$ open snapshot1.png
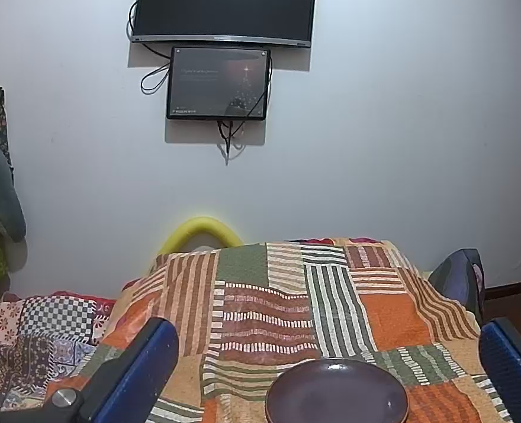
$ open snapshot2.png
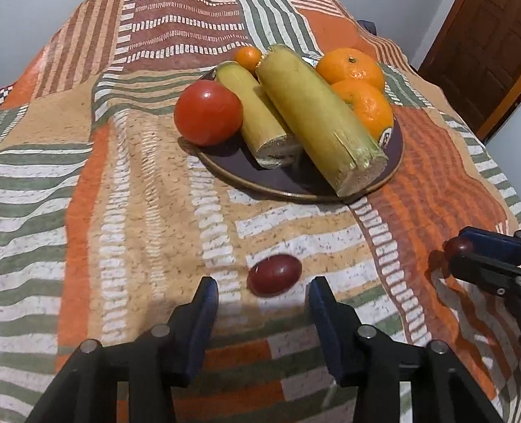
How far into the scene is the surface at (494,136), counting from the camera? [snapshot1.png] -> 1.63 metres
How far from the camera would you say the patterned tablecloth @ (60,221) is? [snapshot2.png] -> 0.13 metres
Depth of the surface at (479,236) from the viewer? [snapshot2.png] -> 0.11 metres
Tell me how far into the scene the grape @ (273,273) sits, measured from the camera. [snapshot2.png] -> 0.12 metres
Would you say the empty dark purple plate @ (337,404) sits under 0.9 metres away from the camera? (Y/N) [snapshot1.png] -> Y
